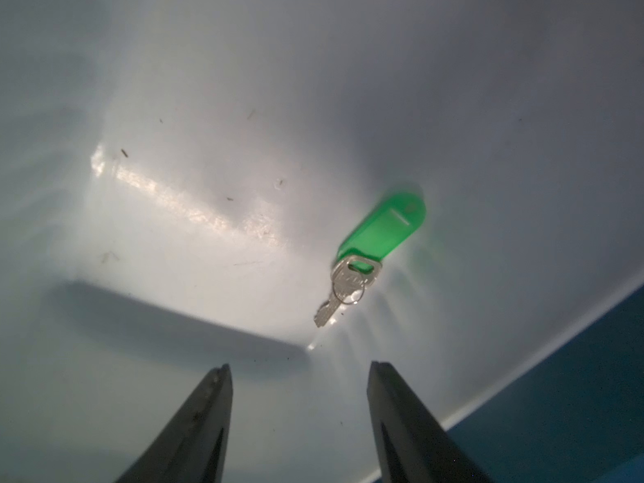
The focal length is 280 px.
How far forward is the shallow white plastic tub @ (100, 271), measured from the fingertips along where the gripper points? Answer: 0.042 meters
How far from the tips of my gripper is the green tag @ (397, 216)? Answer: 0.079 meters
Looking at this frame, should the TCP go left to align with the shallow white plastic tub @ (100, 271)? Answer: yep
